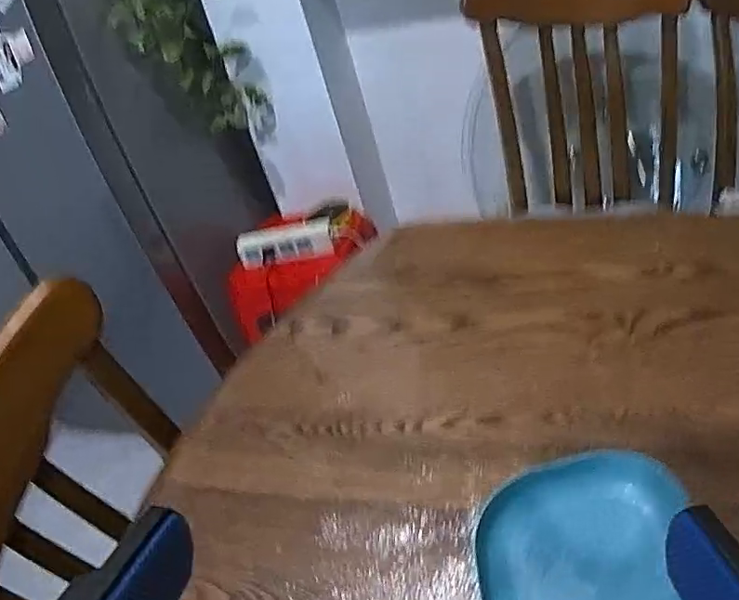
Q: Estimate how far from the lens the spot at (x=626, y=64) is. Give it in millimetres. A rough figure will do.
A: 1092
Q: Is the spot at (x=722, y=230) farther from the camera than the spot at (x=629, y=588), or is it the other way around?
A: spot at (x=722, y=230)
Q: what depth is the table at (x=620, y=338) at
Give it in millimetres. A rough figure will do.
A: 417
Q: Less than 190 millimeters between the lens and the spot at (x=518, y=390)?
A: No.
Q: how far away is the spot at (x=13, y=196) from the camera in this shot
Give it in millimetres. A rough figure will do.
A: 1043
